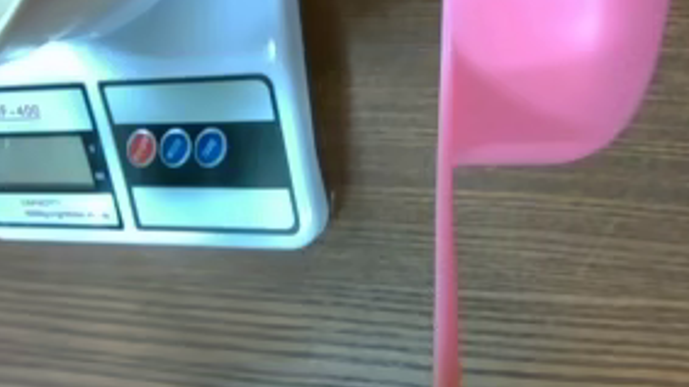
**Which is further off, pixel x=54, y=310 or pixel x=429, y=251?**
Pixel x=54, y=310.

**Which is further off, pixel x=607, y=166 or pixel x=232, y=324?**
Pixel x=232, y=324.

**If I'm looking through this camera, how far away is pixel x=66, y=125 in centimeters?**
29.4cm.

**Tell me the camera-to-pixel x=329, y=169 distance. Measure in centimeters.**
27.7cm.

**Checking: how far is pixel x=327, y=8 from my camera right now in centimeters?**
26.1cm.

